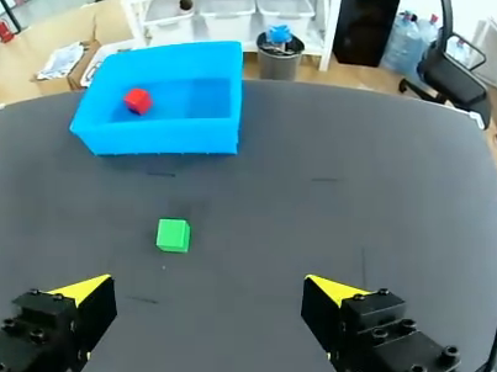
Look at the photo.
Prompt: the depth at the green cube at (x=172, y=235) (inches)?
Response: 10.6 in

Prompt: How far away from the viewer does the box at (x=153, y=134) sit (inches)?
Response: 12.2 in

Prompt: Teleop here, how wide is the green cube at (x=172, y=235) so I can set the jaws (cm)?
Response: 3.7 cm

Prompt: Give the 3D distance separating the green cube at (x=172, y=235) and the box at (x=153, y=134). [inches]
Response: 5.0 in

